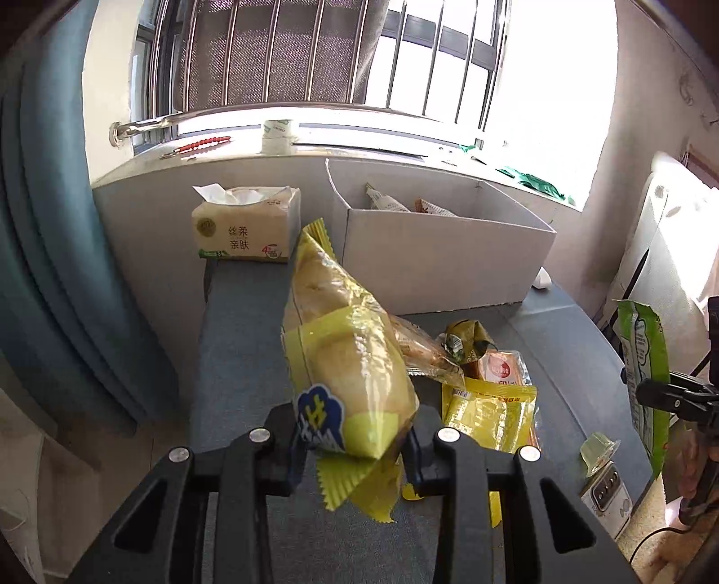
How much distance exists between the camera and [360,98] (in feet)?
2.229

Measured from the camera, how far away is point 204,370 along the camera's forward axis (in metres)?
0.215

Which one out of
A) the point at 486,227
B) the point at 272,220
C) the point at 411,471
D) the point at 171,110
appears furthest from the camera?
the point at 171,110

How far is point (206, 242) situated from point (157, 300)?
27.5 centimetres

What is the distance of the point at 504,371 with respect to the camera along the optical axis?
23.8 centimetres

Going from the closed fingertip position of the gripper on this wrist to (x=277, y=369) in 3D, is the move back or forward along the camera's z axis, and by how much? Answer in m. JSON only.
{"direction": "forward", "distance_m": 0.098}

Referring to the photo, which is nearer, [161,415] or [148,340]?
[148,340]

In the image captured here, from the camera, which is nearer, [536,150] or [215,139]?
[215,139]

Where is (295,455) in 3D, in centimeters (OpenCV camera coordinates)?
(-1.8, 4.4, 7.5)

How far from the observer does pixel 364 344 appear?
0.085m

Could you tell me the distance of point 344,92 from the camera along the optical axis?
646mm

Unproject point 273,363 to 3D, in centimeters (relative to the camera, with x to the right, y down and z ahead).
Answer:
(-7.1, 4.6, 23.2)

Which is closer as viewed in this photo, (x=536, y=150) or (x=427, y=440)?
(x=427, y=440)

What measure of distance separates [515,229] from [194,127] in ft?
3.240

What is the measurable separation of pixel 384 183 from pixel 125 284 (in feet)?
1.710

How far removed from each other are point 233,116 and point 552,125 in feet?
3.384

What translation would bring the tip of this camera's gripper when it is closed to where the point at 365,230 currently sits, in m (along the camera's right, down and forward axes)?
(0.010, -0.100, 0.086)

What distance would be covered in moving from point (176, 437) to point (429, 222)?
0.781 m

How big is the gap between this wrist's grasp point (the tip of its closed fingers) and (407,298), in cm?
16.9

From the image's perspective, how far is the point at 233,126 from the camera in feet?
2.354

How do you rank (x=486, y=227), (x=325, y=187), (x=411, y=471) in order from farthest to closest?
(x=325, y=187) > (x=486, y=227) > (x=411, y=471)

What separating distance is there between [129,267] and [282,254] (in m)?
0.357

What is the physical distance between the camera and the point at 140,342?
0.456 meters

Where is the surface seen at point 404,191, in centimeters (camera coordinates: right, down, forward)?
(8.0, -19.0, 40.6)

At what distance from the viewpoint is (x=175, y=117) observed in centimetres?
54.2

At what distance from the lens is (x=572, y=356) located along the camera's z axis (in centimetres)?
28.0

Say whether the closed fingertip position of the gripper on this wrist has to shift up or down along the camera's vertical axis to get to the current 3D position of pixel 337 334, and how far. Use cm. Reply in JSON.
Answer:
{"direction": "up", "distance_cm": 2.7}
